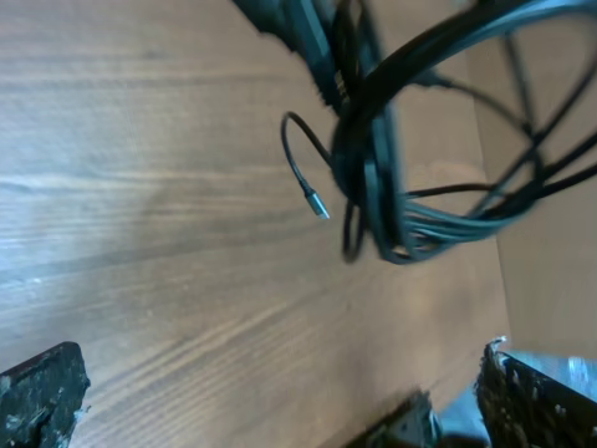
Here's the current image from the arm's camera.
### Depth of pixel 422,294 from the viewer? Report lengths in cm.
69.1 cm

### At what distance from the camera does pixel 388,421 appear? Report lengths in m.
0.580 m

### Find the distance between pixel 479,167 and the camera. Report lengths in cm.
90.9 cm

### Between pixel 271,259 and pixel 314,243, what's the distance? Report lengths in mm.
74 mm

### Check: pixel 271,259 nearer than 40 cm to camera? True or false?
false

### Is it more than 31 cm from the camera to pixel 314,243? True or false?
true

